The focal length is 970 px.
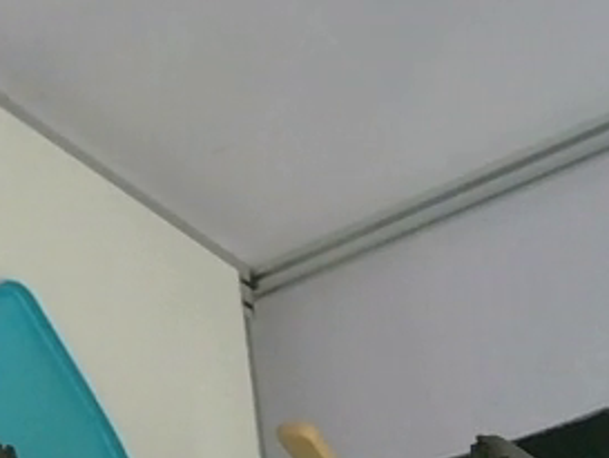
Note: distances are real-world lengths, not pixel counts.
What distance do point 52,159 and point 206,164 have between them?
0.171m

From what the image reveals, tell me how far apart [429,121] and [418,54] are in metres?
0.093

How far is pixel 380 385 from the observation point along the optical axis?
3.288 feet

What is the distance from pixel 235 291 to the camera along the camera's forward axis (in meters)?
1.023

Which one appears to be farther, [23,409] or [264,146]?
[264,146]

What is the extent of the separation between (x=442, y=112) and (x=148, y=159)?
282mm

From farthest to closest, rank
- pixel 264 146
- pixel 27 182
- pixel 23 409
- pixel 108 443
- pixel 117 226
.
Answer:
pixel 264 146
pixel 117 226
pixel 27 182
pixel 108 443
pixel 23 409

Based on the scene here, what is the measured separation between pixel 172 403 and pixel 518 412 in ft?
1.084

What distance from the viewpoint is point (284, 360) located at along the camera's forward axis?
1076 millimetres

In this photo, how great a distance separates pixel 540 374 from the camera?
920mm

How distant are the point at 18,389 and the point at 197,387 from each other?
24.1 cm

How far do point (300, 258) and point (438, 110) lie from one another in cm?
25.7

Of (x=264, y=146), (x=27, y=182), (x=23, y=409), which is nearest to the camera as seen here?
(x=23, y=409)

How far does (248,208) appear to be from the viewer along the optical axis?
40.11 inches

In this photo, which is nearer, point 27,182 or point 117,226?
point 27,182

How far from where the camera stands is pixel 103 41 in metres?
0.795

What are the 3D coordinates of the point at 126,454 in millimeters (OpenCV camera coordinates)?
(-143, 180, 749)

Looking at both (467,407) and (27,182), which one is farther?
(467,407)

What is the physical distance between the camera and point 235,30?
31.83 inches

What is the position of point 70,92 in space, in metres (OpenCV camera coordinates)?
(-0.203, -0.115, 0.836)

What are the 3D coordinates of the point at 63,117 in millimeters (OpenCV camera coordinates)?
(-214, -97, 856)

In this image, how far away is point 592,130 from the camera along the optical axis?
0.981 meters

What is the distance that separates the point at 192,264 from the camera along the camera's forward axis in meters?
0.965
